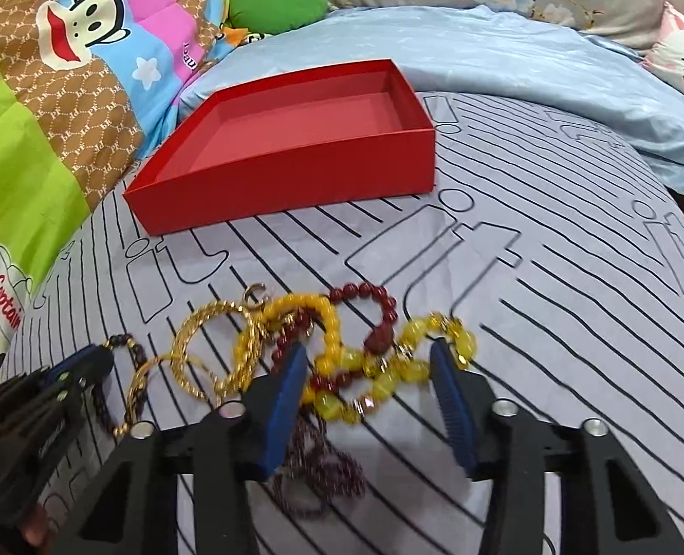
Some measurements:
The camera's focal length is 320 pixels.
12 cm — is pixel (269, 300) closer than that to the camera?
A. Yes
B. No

B. No

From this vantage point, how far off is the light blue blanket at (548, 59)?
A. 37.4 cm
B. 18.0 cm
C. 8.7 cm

A. 37.4 cm

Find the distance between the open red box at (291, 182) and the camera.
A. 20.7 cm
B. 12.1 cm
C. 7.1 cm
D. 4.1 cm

A. 20.7 cm

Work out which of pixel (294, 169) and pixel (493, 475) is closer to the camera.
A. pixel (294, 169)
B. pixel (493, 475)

B. pixel (493, 475)

